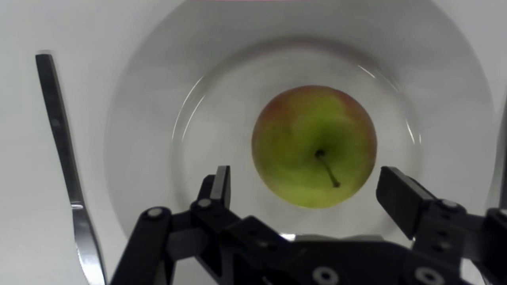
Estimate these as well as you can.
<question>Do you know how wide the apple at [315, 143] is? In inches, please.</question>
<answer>Approximately 2.5 in</answer>
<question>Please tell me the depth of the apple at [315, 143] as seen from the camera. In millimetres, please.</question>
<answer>Approximately 131 mm</answer>
